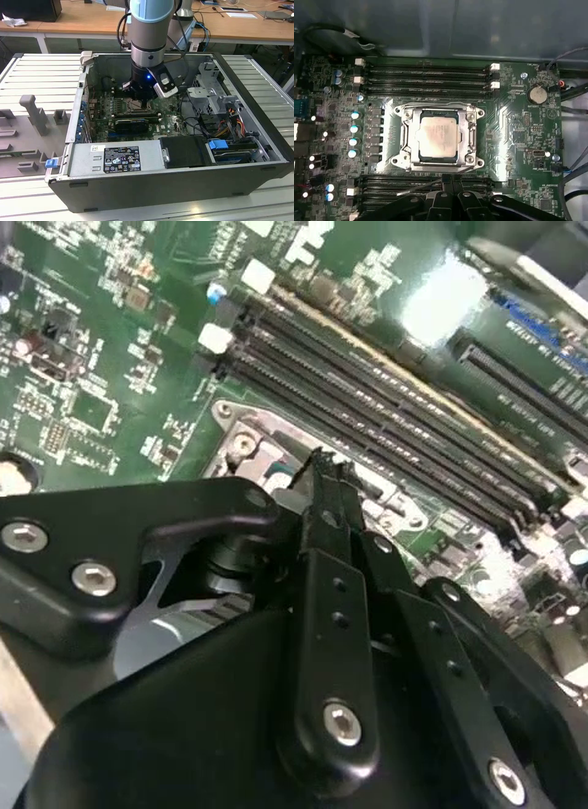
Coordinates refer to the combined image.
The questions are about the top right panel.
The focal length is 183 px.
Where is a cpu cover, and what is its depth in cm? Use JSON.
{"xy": [470, 133], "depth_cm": 20.0}
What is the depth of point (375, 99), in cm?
20.7
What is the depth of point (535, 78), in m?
0.21
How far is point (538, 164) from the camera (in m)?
0.20
